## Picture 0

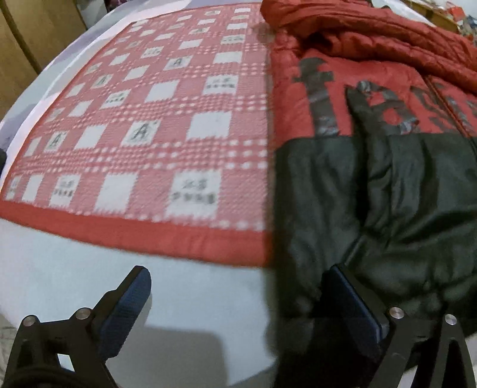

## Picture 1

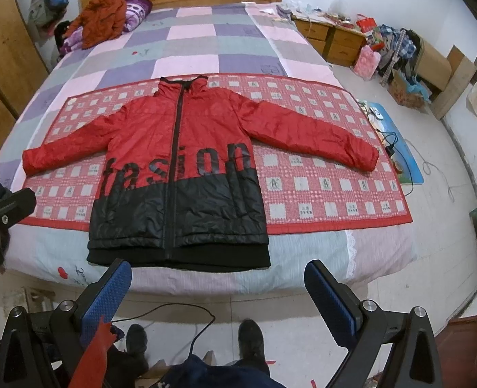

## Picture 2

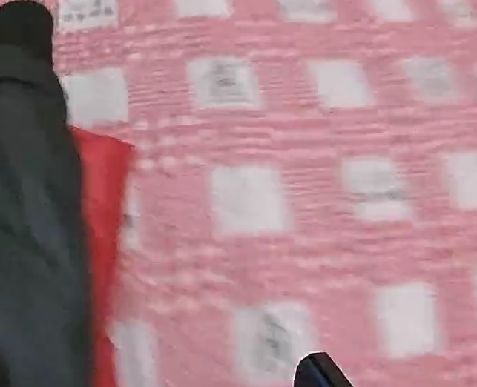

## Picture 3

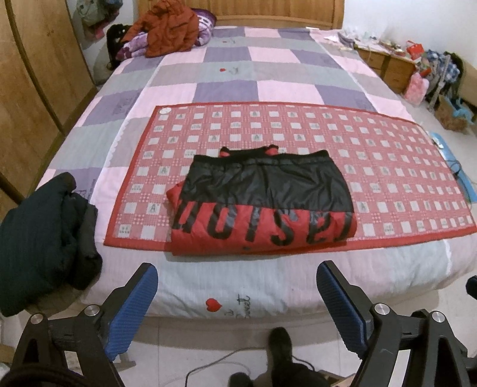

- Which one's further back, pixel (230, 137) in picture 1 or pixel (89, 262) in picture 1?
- pixel (230, 137) in picture 1
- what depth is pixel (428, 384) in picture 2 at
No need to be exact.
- 8 inches
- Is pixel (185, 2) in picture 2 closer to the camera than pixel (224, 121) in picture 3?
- yep
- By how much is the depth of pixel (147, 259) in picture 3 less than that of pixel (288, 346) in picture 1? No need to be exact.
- 14 inches
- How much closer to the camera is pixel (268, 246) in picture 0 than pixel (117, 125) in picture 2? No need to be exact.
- 4 inches
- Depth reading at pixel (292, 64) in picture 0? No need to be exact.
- 7 inches
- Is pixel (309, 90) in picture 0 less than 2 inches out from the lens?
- nope
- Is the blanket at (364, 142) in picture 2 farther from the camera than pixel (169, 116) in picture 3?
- nope
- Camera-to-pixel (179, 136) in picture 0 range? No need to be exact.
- 7 inches
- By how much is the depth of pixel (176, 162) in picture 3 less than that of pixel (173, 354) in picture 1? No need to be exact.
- 5 inches
